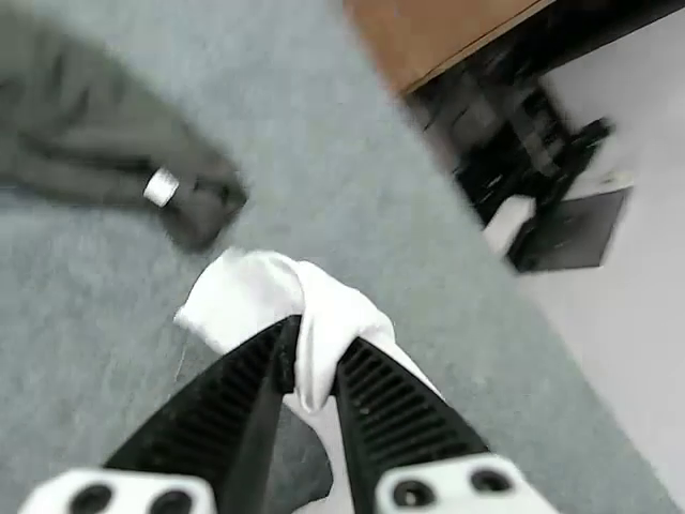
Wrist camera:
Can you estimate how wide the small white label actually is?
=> 0.7 in
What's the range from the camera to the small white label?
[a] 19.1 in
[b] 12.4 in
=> [b]
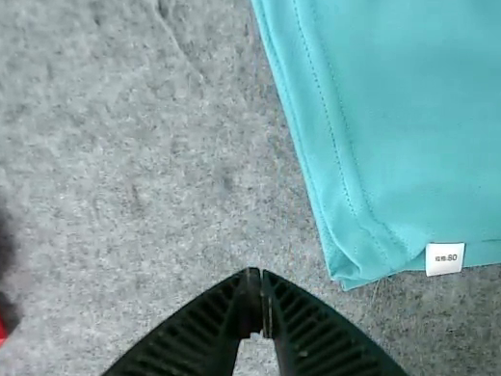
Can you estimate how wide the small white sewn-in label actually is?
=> 0.7 in
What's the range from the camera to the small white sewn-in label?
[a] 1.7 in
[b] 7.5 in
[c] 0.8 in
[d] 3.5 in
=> [b]
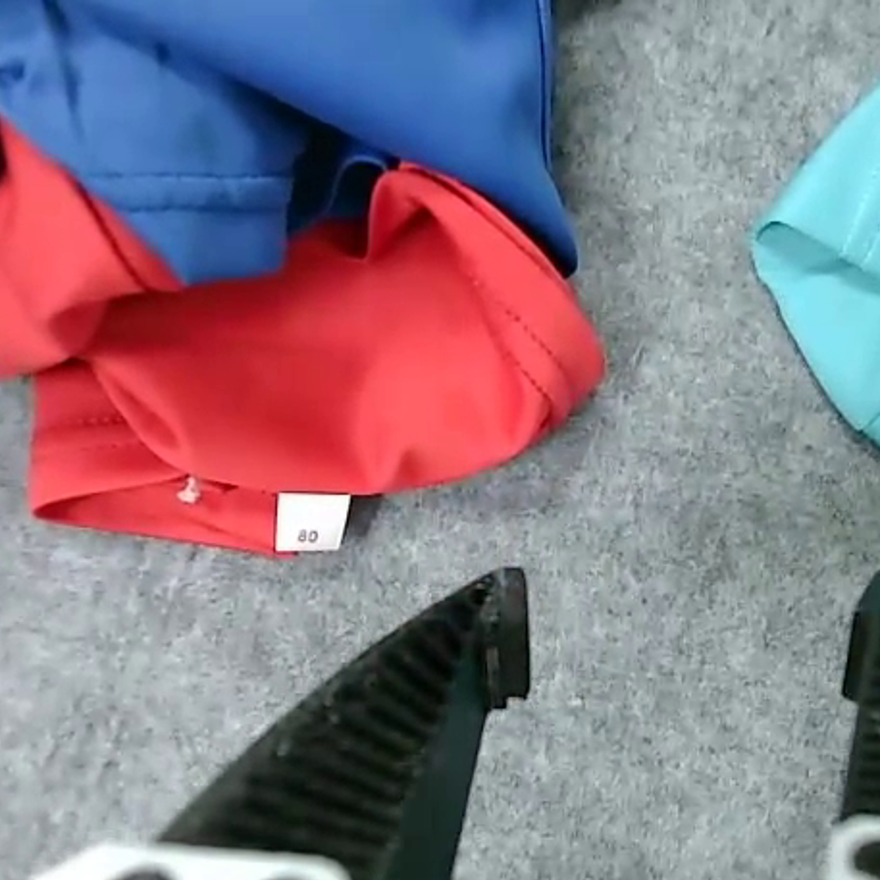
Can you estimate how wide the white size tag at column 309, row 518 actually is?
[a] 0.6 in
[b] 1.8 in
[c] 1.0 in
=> [a]
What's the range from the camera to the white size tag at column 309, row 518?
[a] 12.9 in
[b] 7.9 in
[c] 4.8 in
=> [b]
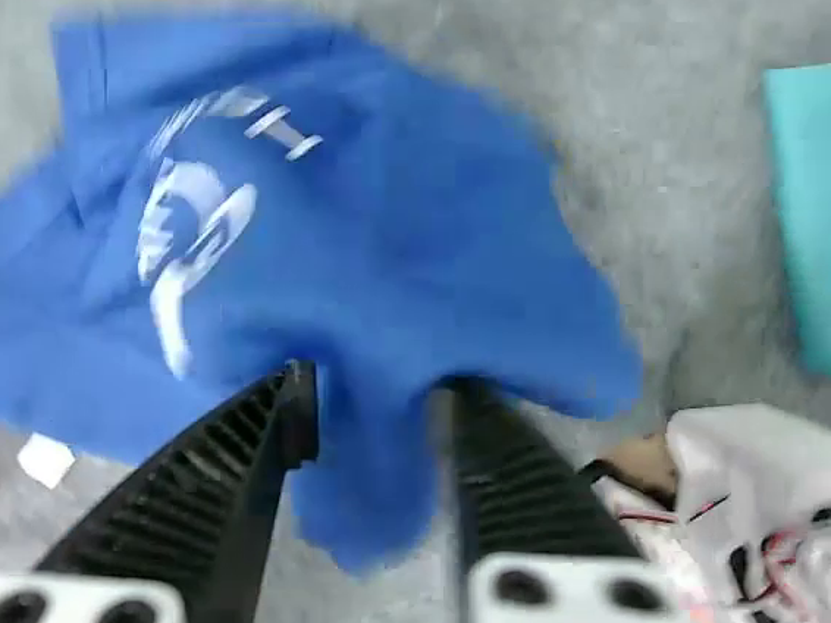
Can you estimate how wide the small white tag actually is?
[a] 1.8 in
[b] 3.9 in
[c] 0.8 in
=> [c]
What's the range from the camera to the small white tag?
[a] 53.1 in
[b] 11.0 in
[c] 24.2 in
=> [b]
